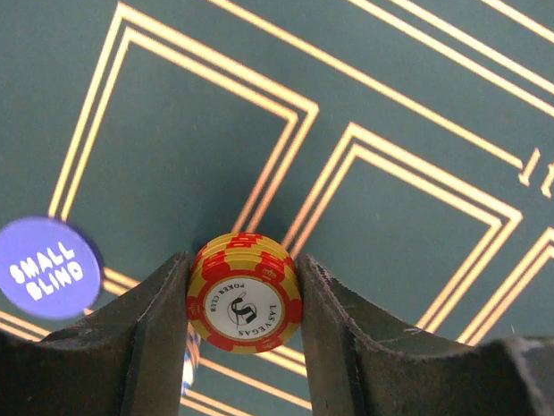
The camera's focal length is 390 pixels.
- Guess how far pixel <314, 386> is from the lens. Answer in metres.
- Roughly 0.118 metres.
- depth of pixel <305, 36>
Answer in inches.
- Close to 5.3 inches.
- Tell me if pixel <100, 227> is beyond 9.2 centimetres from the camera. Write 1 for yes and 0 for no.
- 1
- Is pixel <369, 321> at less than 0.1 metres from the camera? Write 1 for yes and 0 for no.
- 1
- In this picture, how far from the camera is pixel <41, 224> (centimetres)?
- Maybe 15.0 centimetres.
